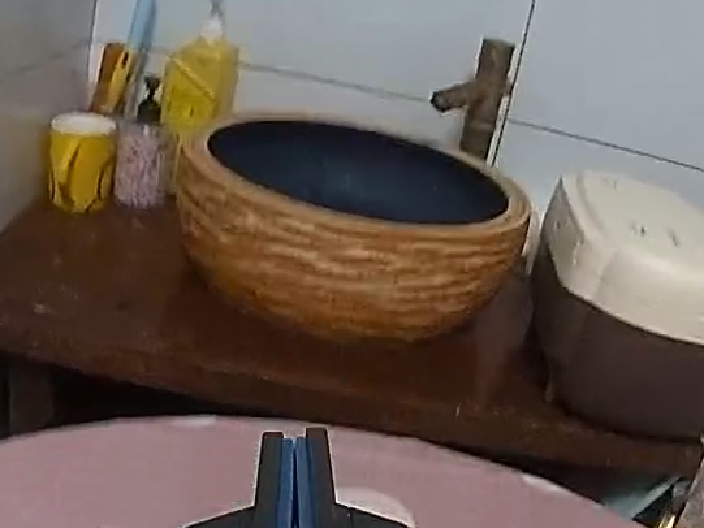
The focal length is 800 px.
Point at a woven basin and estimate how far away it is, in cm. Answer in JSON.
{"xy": [340, 230], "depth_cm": 69.2}
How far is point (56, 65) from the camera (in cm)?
95.6
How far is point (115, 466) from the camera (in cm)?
55.9
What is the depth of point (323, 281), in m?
0.715
